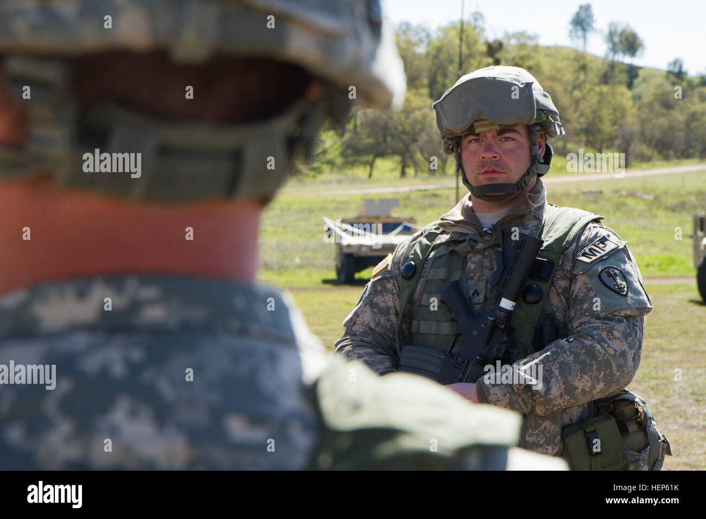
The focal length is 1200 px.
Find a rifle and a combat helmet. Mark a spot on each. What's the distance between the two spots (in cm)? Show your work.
Rifle: pixel (478, 328), depth ≈ 239.9 cm
Combat helmet: pixel (496, 114), depth ≈ 250.6 cm
Offset in the image plane ≈ 44.5 cm
Depth offset = 250.6 - 239.9 = 10.7 cm
Total distance = sqrt(offset in the image plane^2 + depth offset^2) = sqrt(44.5^2 + 10.7^2) = 45.8 cm
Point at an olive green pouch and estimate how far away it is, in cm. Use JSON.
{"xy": [594, 445], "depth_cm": 235.6}
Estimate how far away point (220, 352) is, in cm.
127.1
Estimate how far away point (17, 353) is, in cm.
125.2
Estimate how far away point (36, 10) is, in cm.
120.8
